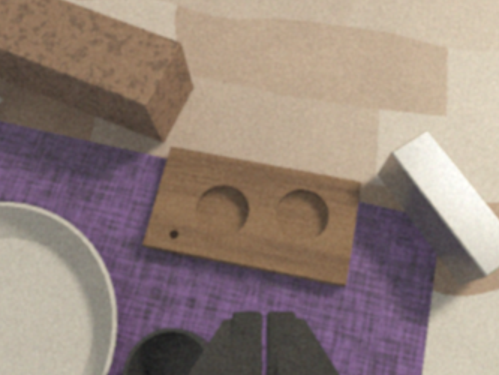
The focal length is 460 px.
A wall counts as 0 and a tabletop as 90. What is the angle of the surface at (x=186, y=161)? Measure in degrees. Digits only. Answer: 90
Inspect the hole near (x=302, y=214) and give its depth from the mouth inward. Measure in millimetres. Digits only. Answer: 6
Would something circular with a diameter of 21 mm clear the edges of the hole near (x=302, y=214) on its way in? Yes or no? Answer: Yes.
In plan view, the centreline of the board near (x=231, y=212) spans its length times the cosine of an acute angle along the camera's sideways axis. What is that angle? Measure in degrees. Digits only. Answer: 12
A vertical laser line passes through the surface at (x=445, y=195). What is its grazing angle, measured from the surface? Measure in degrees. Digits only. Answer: 90
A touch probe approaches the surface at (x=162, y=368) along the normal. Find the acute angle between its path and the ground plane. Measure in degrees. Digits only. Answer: 90
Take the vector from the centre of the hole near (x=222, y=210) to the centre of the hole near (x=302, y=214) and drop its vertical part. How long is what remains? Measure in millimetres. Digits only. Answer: 43
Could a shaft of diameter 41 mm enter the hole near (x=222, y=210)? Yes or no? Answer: No.
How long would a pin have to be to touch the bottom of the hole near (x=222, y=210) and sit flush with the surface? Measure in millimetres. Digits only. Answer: 6
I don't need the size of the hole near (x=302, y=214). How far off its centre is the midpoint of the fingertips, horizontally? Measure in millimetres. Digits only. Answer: 67
